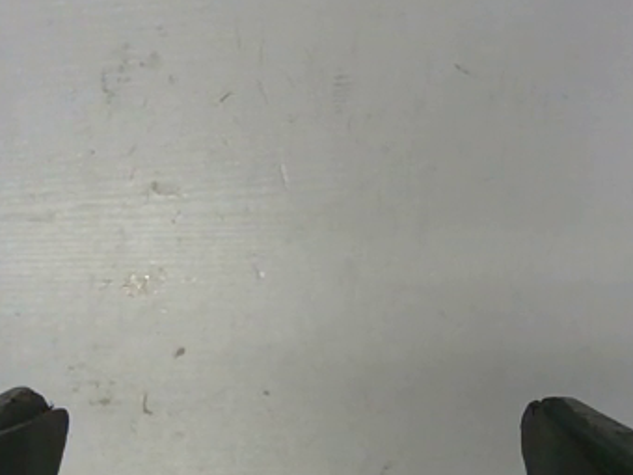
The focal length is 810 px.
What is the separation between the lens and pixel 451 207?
364 mm

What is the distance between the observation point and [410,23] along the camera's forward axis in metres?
0.37

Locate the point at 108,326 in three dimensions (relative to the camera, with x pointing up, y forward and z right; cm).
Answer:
(-4.0, 36.0, -9.3)

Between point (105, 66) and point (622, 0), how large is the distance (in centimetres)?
23.2

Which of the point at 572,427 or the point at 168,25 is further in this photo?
the point at 168,25

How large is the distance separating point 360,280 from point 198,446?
10.4cm

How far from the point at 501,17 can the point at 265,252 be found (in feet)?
0.48

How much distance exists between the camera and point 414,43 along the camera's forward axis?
14.49 inches

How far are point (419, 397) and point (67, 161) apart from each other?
19.0 cm

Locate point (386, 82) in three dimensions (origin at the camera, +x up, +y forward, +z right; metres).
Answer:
(0.068, 0.367, 0.031)

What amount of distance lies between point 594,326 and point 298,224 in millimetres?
140

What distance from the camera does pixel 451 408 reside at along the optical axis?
35.9cm

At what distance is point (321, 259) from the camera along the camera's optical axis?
362 mm

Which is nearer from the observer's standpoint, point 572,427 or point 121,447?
point 572,427

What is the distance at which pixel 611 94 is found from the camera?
1.204ft

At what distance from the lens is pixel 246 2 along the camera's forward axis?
369mm

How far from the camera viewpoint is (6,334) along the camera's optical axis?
36.0cm

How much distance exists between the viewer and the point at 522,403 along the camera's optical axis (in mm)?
359

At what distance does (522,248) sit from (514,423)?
78mm

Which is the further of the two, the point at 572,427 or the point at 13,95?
the point at 13,95

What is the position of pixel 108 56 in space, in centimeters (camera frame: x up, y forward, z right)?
(8.0, 36.7, -9.3)
